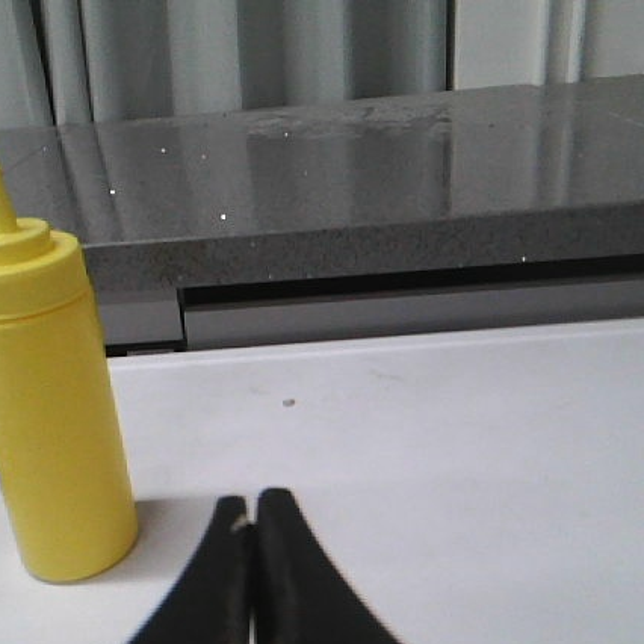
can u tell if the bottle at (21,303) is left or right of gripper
left
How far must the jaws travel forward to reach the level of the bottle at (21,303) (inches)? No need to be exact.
8
